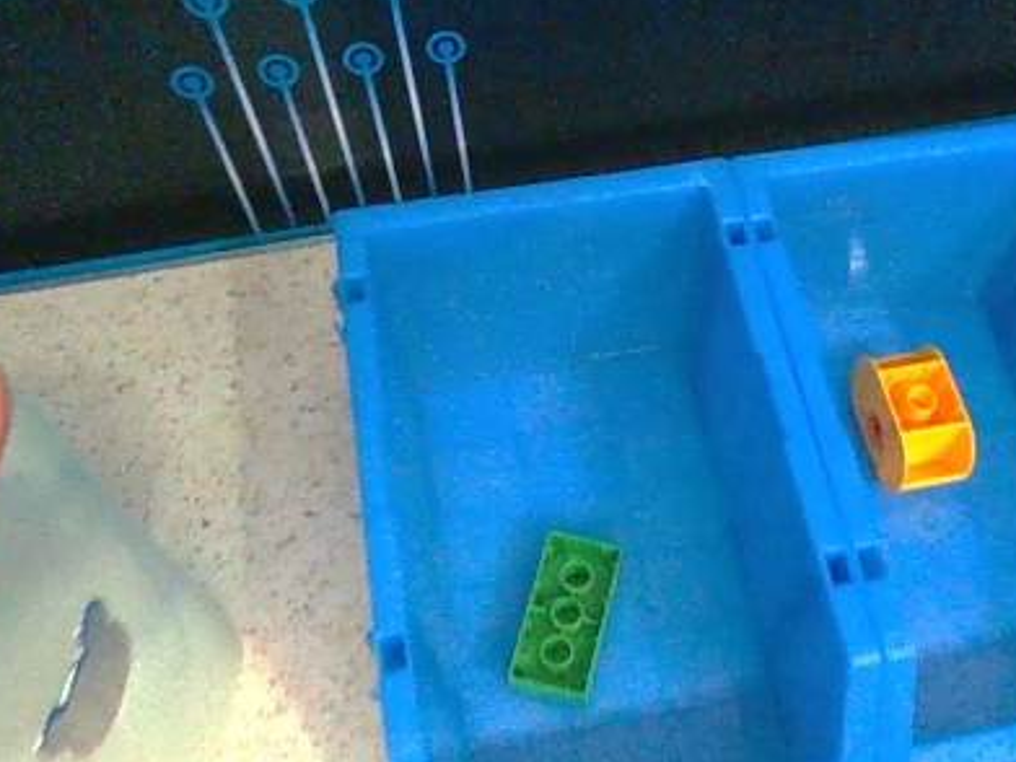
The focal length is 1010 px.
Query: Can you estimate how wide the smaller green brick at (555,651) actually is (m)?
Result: 0.033 metres
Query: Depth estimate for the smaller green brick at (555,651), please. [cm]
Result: 40.8 centimetres
